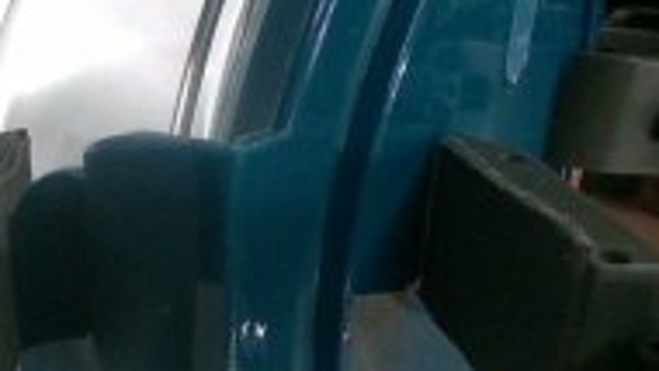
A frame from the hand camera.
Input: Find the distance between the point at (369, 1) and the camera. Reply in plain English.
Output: From the lens, the point at (369, 1) is about 93 mm away.
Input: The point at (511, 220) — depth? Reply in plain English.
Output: From where the picture was taken, the point at (511, 220) is about 96 mm away.
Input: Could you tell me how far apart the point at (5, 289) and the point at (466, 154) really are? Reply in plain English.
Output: Going straight from the point at (5, 289) to the point at (466, 154) covers 63 mm.
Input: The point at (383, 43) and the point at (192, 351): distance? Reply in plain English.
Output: The estimated distance from the point at (192, 351) to the point at (383, 43) is 45 mm.
